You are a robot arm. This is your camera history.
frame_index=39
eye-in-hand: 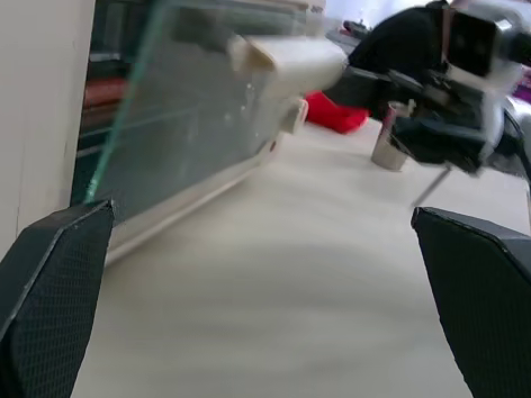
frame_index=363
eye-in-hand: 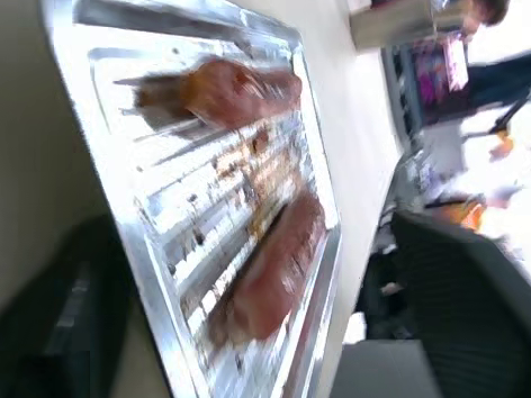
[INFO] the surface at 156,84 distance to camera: 4.6 inches
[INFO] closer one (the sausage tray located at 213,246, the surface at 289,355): the sausage tray located at 213,246
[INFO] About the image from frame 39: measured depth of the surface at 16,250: 2.6 inches
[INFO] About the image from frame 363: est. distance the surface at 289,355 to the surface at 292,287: 1.6 inches
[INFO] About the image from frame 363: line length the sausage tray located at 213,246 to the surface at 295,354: 2.8 inches
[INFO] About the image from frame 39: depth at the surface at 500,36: 11.1 inches
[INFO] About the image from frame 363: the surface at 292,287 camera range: 6.0 inches
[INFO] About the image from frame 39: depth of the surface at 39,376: 2.4 inches
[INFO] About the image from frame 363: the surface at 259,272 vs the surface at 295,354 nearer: the surface at 259,272
